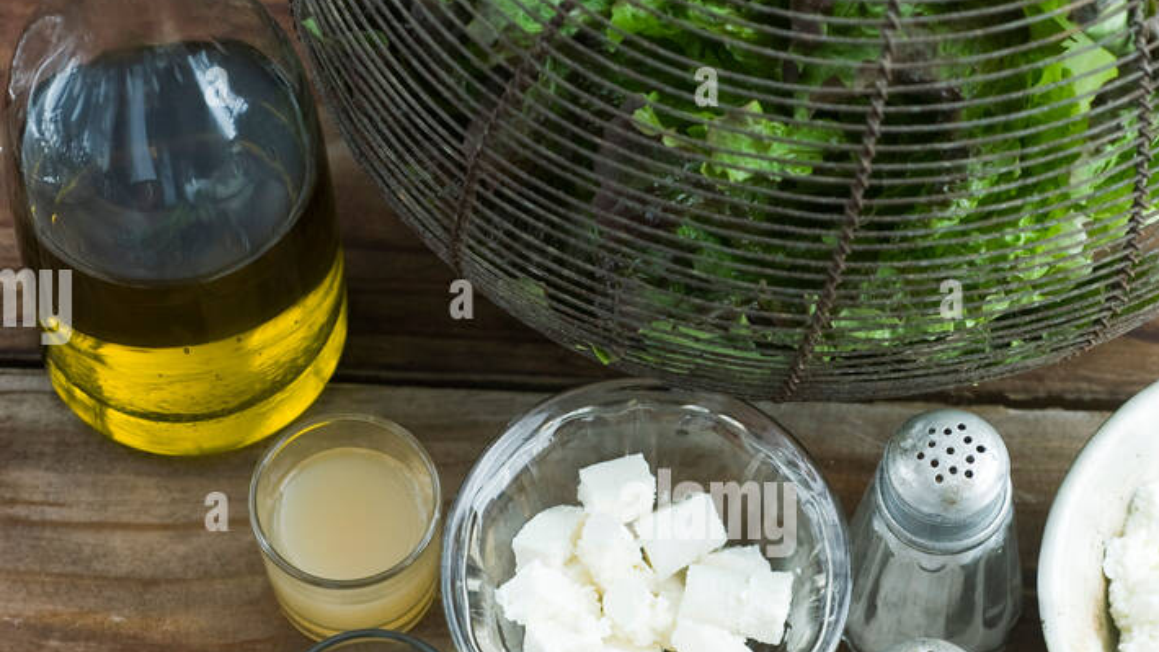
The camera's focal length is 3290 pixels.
[request] What's the range from the camera to the spot at (x=126, y=589)? [inches] Just the number.
[reply] 34.7
[request] Please tell me the depth of the glass bowl seen at (x=688, y=456) as seen from the camera. [inches] Just the number.
[reply] 35.1
[request] The glass bowl seen at (x=688, y=456) to the spot at (x=874, y=275), how far? [inches] Just the number.
[reply] 4.4
